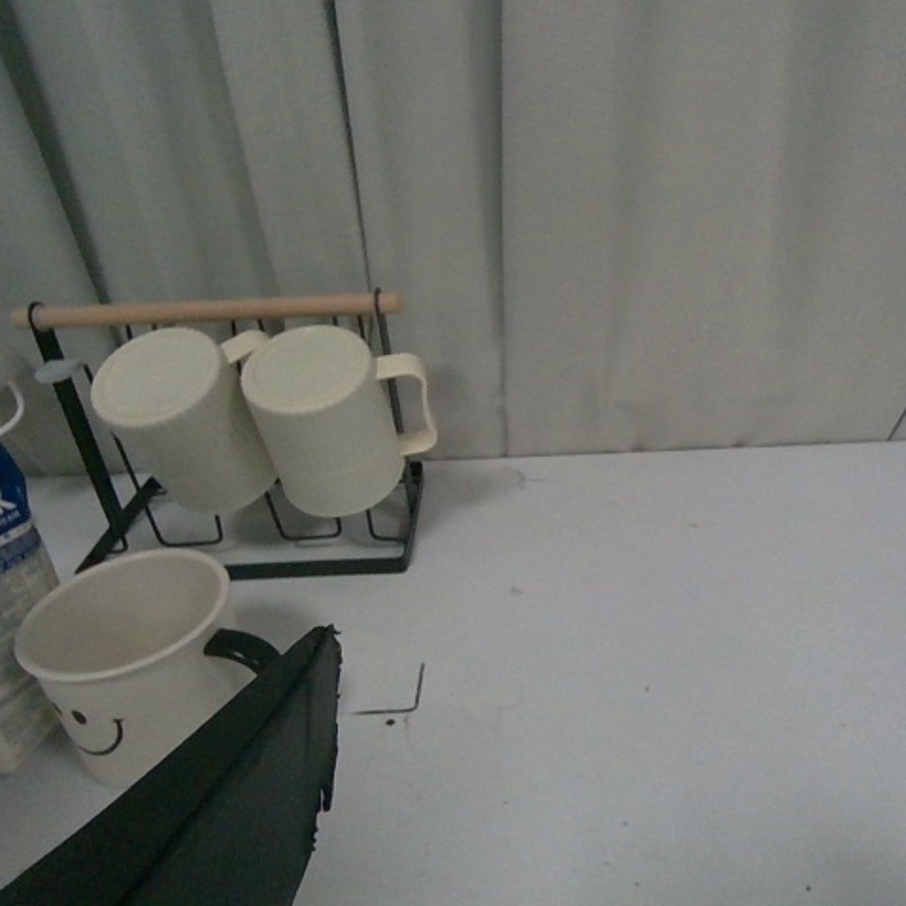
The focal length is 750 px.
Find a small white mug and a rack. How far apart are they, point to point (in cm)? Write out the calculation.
Small white mug: at (165, 391), depth: about 41.9 cm
Rack: at (361, 310), depth: about 48.0 cm
Offset in the image plane: about 11.1 cm
Depth offset = 48.0 - 41.9 = 6.1 cm
Total distance = sqrt(offset in the image plane^2 + depth offset^2) = sqrt(11.1^2 + 6.1^2) = 12.7 cm
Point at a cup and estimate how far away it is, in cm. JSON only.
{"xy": [123, 642], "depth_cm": 40.4}
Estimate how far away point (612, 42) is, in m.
0.454
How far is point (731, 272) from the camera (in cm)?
54.9
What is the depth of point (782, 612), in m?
0.482
